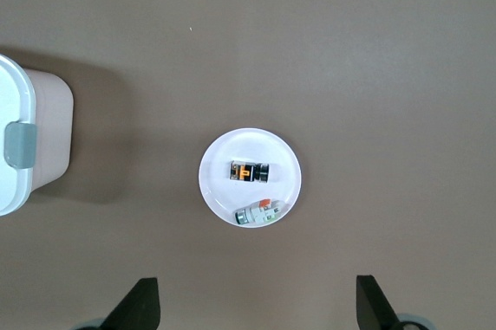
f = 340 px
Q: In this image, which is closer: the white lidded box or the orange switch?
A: The white lidded box.
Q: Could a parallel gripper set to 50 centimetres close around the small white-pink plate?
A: Yes.
